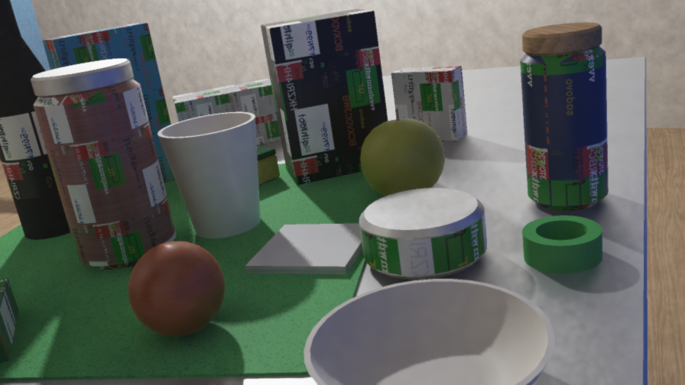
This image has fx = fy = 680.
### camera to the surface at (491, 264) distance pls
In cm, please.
44.5 centimetres.

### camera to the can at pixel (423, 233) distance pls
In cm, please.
42.2 centimetres.

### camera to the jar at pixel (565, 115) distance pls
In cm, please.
48.3 centimetres.

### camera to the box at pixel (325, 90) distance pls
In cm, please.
64.2 centimetres.

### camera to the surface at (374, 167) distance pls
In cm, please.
55.7 centimetres.

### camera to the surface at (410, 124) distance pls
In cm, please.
56.0 centimetres.

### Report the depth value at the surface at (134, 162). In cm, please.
50.7 centimetres.

